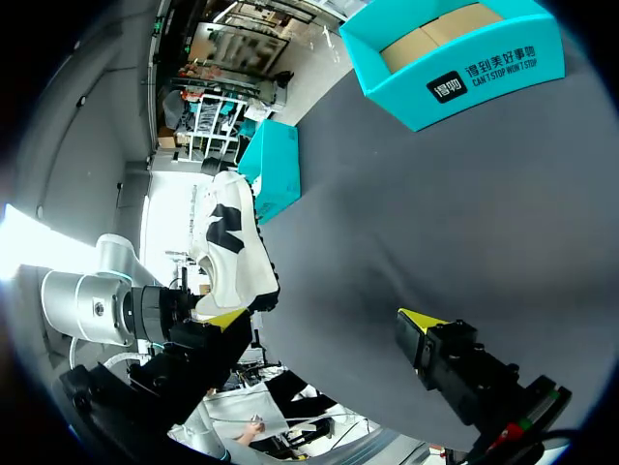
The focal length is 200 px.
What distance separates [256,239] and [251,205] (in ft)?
0.195

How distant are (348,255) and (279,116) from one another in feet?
11.152

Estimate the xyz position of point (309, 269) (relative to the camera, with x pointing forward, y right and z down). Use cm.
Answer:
(59.7, -4.4, 9.3)

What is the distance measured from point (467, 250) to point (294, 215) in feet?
1.781

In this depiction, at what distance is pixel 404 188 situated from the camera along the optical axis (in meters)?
0.347

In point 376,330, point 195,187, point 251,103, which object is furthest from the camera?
point 195,187

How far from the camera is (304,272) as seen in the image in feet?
2.047

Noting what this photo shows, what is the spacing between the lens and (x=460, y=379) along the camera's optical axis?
39mm

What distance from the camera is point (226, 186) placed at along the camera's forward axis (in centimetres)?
31.9

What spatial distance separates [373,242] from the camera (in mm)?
407

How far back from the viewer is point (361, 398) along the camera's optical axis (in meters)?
0.398

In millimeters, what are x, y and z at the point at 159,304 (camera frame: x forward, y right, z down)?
(159, -182, 73)

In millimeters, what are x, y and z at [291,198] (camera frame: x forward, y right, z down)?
(653, -109, -132)

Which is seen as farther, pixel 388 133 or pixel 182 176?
pixel 182 176

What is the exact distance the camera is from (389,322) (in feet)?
1.193

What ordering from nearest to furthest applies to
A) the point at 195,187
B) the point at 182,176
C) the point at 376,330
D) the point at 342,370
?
1. the point at 376,330
2. the point at 342,370
3. the point at 195,187
4. the point at 182,176

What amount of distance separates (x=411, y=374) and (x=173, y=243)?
15.882 ft

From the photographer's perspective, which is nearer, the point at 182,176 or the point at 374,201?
the point at 374,201

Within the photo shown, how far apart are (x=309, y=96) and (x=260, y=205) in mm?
2318

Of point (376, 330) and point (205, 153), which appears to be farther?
point (205, 153)

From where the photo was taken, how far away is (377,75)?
0.917ft

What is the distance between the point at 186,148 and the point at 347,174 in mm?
5353

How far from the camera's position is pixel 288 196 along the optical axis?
63.9 centimetres
